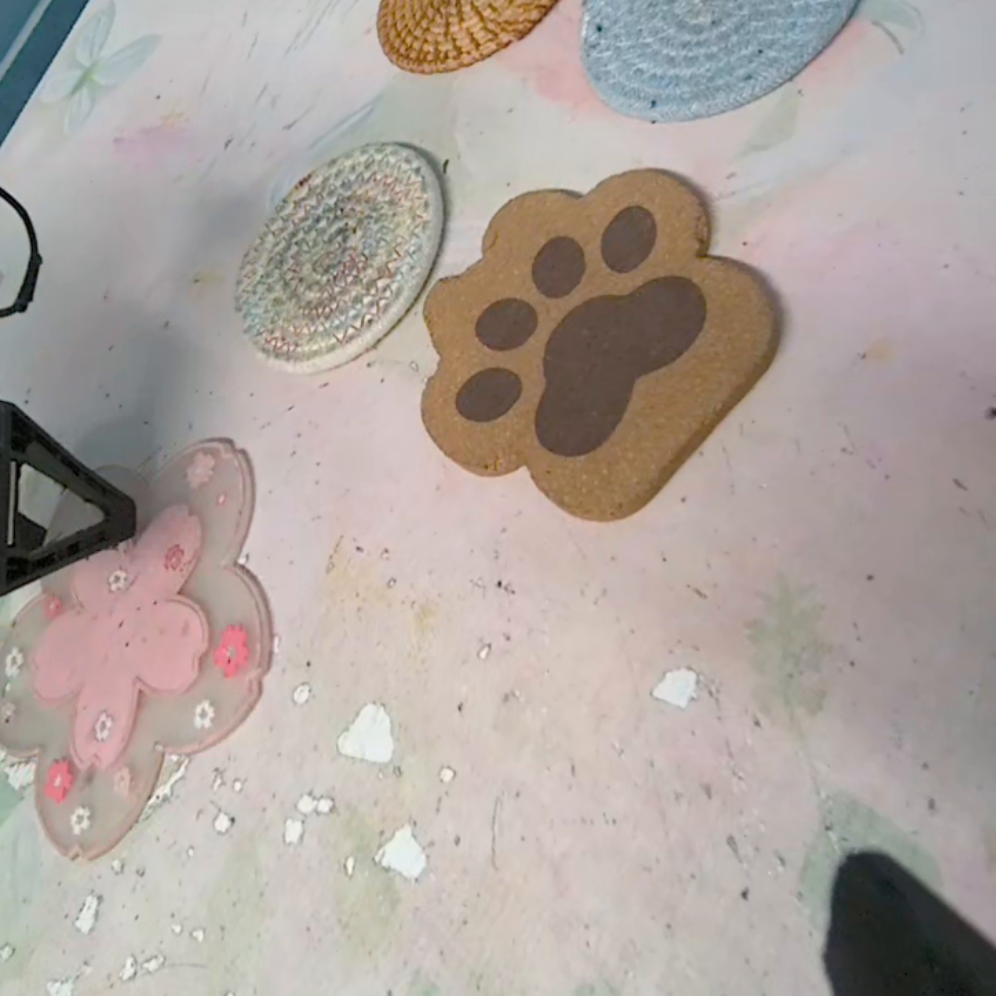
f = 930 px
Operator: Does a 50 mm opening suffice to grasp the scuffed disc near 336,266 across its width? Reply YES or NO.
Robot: NO
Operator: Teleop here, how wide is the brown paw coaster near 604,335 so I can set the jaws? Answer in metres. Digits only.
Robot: 0.115
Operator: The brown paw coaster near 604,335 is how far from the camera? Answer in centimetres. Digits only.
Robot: 31.5
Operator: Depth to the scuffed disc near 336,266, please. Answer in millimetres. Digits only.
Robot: 407
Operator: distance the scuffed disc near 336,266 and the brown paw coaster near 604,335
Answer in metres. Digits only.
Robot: 0.134
